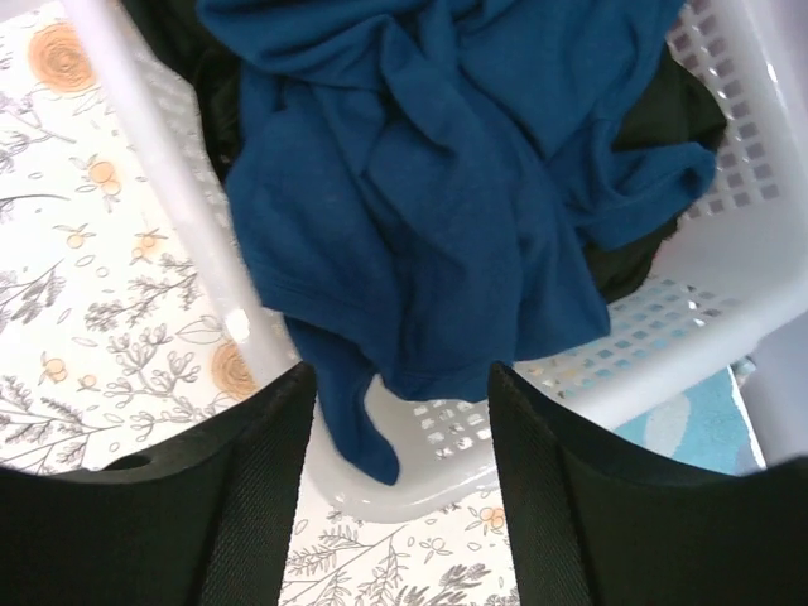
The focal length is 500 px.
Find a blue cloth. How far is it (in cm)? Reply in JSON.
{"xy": [424, 176], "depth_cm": 20.4}
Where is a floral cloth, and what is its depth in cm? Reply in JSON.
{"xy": [119, 356], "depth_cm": 28.7}
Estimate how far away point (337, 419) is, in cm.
20.3
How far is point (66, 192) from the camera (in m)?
0.280
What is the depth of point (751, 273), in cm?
23.9
